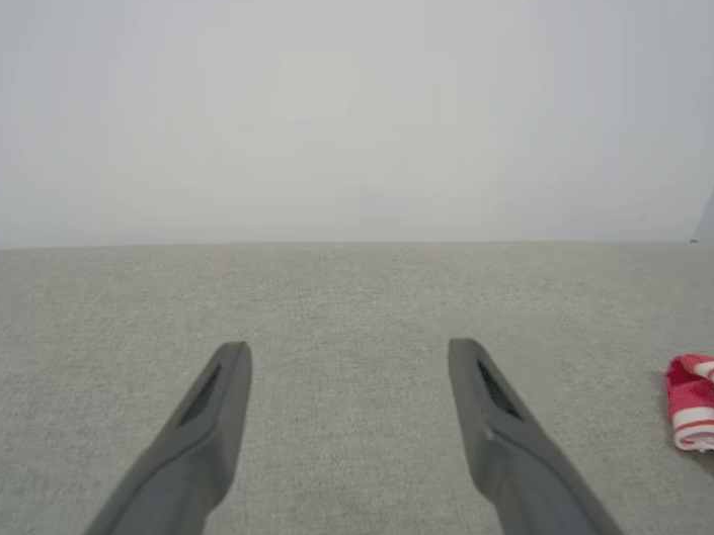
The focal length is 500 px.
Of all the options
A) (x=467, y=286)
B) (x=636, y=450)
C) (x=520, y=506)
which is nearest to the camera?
(x=520, y=506)

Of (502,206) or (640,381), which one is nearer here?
(640,381)

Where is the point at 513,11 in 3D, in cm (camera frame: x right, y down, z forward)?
(17.1, -28.0, 54.1)

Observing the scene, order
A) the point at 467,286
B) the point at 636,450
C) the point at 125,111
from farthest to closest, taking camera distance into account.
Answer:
the point at 125,111 > the point at 467,286 > the point at 636,450

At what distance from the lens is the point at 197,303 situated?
1.080ft

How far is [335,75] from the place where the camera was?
540 millimetres

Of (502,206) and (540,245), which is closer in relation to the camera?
(540,245)

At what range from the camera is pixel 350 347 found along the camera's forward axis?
290 mm

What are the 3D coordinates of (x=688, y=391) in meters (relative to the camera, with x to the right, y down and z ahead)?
(0.175, 0.066, 0.258)

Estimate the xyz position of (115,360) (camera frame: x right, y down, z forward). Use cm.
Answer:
(-13.4, 5.2, 27.6)

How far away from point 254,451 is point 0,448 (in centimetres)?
11.6

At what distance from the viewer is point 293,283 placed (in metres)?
0.35

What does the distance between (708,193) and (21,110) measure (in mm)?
884

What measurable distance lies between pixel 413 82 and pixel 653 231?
1.460 ft

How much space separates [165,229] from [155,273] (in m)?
0.24

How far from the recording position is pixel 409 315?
323 millimetres

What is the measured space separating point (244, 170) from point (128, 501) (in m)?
0.53

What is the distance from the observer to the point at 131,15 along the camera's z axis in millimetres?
475

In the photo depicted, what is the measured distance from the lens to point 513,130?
61.1cm

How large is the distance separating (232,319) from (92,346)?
8.1 centimetres

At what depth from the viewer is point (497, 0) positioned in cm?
53.2

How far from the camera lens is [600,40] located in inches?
22.72

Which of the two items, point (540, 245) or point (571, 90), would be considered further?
point (571, 90)
